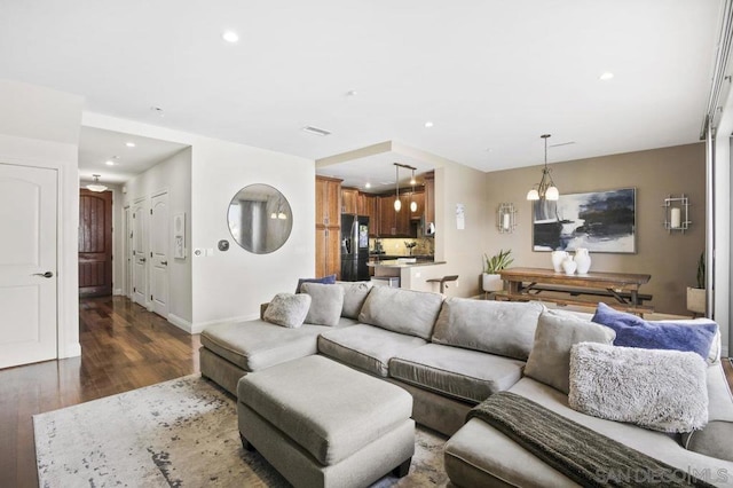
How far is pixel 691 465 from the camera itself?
130cm

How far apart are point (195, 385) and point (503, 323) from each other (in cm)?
267

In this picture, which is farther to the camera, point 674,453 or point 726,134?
point 726,134

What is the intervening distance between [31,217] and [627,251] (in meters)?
8.31

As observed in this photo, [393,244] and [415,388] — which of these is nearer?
[415,388]

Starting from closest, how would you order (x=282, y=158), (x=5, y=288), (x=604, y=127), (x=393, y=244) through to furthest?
(x=5, y=288) < (x=604, y=127) < (x=282, y=158) < (x=393, y=244)

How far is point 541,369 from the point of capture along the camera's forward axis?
207 centimetres

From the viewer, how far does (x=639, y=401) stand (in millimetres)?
1600

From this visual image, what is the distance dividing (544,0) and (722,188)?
10.9 feet

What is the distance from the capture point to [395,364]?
8.26 feet

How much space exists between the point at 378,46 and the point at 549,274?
13.6 feet

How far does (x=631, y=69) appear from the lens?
2.98 metres

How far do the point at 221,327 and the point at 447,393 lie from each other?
2.15 meters

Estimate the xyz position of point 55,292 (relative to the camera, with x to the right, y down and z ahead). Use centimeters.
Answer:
(-342, 54, 381)

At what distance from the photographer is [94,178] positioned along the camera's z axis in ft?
23.3

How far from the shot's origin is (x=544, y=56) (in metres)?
2.77

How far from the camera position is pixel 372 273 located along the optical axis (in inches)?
316

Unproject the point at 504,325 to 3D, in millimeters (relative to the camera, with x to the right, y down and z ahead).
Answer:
(1018, 604, 2557)

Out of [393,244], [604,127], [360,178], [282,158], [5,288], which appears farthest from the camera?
[393,244]

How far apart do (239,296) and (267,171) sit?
79.8 inches

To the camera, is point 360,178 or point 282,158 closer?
point 282,158

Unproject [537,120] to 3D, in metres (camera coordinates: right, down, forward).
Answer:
(2.12, -1.52, 4.28)

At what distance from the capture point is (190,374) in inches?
132
